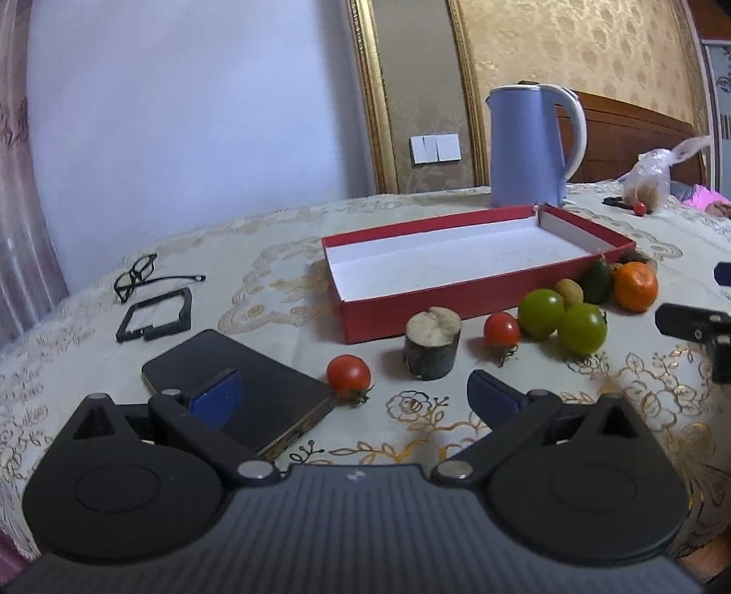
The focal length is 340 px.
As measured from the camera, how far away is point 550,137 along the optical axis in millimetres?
484

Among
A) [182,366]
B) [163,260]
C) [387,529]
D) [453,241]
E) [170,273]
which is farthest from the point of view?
[163,260]

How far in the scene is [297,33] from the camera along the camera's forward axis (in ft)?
2.88

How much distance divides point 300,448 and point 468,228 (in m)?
0.36

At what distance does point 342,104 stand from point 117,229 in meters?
0.88

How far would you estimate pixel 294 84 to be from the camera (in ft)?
3.11

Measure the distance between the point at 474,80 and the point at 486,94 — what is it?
0.11 m

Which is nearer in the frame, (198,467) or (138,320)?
(198,467)

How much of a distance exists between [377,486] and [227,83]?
1168 millimetres

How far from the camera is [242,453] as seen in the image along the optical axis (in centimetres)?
6.5

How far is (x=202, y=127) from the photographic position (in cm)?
92.8

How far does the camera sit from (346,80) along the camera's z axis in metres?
0.97

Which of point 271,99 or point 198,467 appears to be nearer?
point 198,467

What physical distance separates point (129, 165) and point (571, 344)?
123.5cm

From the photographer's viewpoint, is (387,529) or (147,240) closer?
(387,529)

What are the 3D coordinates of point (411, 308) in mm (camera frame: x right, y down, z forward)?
(40, 14, 243)

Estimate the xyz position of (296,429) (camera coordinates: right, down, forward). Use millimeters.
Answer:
(-32, 76, 171)

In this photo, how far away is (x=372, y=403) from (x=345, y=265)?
0.759 ft

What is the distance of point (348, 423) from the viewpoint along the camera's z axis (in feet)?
0.60

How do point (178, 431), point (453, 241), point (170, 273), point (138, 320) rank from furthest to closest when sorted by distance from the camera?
point (170, 273), point (453, 241), point (138, 320), point (178, 431)

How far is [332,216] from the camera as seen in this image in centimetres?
64.7

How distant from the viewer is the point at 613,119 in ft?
3.59

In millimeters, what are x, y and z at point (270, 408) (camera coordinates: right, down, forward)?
(-49, 69, 183)
